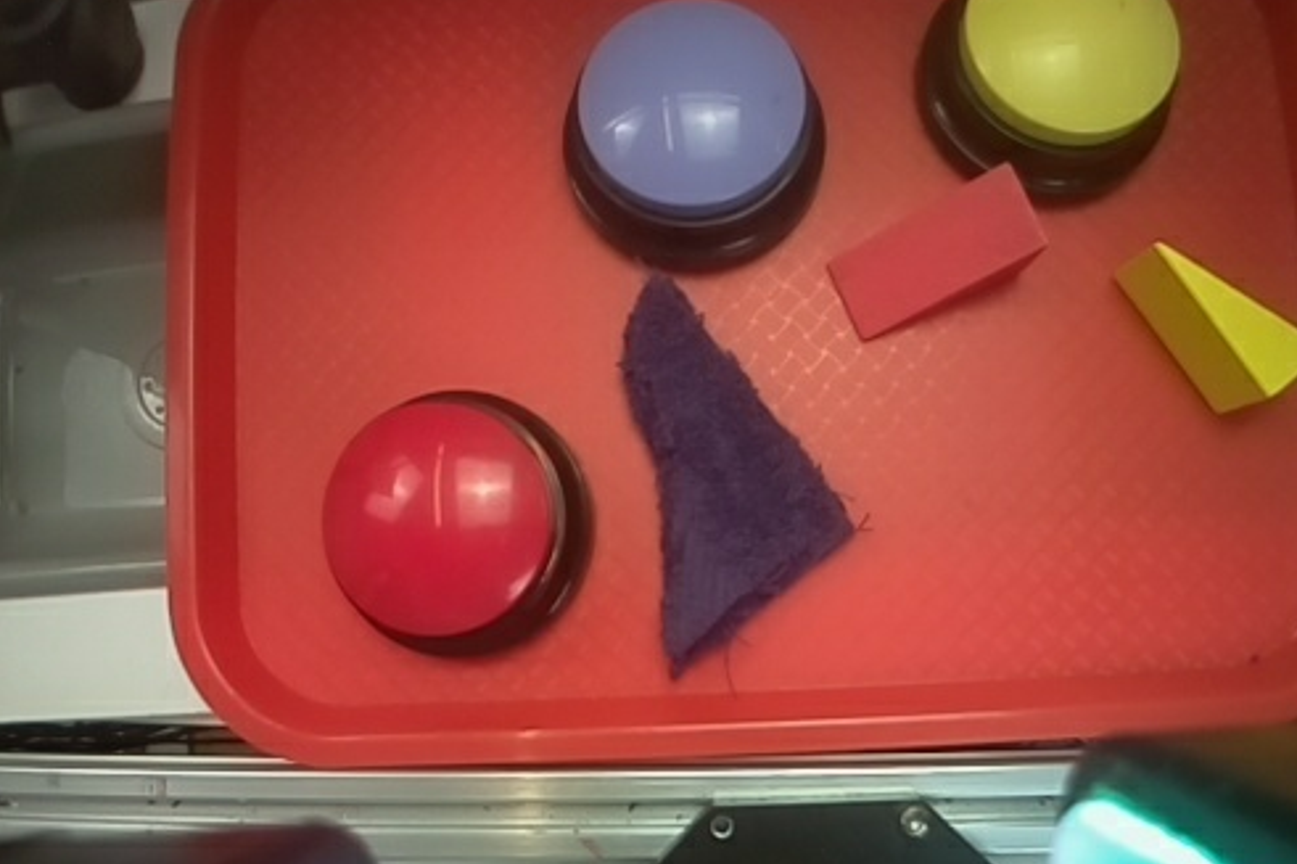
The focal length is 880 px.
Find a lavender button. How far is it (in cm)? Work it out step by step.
Pixel: (693, 117)
Endpoints: (580, 86), (810, 144)
Apparent size = √((810 - 580)² + (144 - 86)²) = 237 px
Real size ≈ 7.3 cm
Depth = focal length × real size / apparent size = 880 × 7.3 / 237 = 27.1 cm
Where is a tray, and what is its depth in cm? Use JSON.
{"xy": [278, 236], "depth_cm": 29.2}
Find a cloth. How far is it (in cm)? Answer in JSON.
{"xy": [709, 474], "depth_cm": 28.0}
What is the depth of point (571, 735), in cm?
28.0
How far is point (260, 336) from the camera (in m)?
0.290
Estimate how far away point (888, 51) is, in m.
0.297
